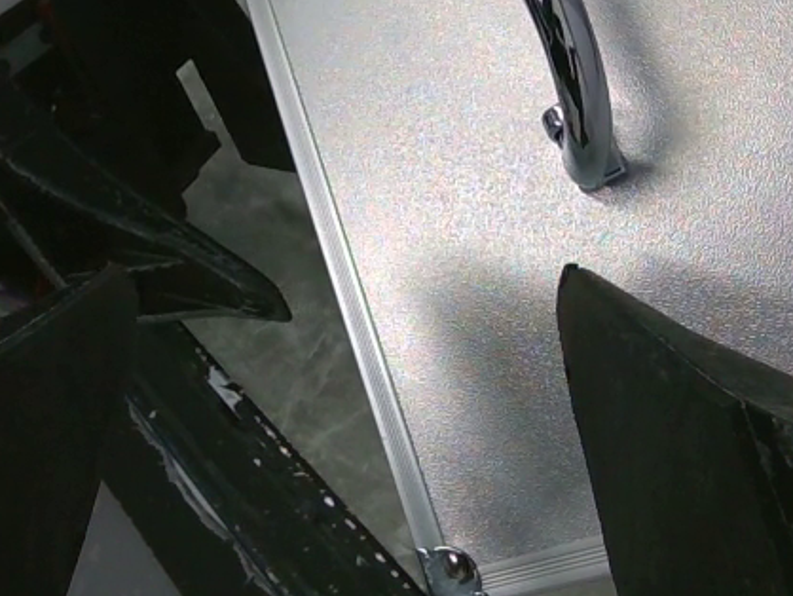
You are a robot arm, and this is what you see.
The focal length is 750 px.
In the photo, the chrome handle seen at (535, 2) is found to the right of the gripper.
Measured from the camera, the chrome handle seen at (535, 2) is fourteen centimetres away.
